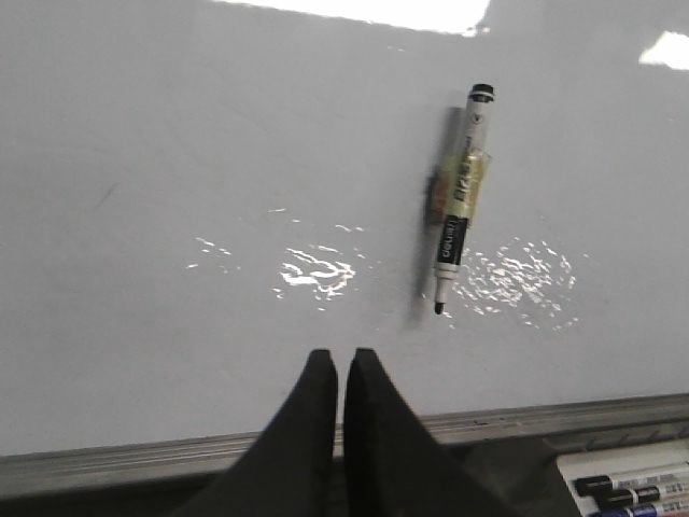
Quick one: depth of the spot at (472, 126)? 31.1 cm
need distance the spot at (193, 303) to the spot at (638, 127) 32.3 cm
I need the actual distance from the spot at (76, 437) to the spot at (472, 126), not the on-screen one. 26.8 cm
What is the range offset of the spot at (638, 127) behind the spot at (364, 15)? 6.8 cm
